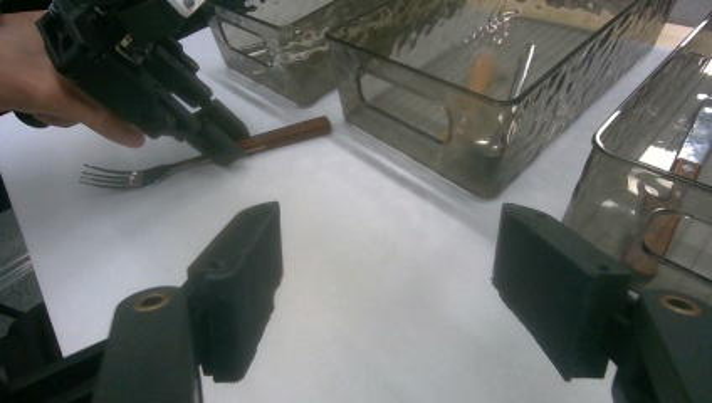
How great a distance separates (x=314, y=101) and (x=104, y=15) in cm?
17.7

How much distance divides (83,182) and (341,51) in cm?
24.8

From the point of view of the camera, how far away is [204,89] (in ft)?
0.94

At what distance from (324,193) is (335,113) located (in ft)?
0.32

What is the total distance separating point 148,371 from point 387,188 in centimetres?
22.0

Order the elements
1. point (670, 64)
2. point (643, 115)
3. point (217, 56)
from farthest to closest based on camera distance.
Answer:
point (217, 56), point (643, 115), point (670, 64)

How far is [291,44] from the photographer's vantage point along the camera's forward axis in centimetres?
29.6

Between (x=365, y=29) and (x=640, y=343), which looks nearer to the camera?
(x=640, y=343)

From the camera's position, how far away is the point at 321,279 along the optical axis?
0.22 m

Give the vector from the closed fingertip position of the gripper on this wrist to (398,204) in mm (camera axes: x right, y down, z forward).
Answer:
(21, -5, 137)

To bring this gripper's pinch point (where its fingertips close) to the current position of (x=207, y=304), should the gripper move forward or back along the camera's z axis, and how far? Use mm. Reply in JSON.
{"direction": "back", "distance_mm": 47}

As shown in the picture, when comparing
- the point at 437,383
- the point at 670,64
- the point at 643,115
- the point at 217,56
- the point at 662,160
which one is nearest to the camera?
the point at 437,383

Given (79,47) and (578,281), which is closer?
(578,281)

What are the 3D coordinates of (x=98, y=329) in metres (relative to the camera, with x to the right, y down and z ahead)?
(-0.154, 0.077, 0.216)

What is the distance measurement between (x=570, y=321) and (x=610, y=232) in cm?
13.2

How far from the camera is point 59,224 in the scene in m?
0.28

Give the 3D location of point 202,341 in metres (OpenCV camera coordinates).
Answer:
(-0.028, 0.026, 0.067)

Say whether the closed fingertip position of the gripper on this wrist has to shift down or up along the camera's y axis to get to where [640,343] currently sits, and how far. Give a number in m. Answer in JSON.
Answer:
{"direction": "down", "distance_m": 0.017}

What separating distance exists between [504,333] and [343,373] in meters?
0.08

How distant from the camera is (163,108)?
239 mm

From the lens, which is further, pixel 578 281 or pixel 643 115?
pixel 643 115

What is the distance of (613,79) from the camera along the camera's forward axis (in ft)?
0.95

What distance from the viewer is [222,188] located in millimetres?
284

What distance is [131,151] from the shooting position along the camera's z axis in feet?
1.09

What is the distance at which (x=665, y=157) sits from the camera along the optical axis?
24.4 cm

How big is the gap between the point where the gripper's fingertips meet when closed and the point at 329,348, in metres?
0.11

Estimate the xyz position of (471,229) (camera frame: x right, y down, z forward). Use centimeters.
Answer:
(7.2, 1.7, 22.8)
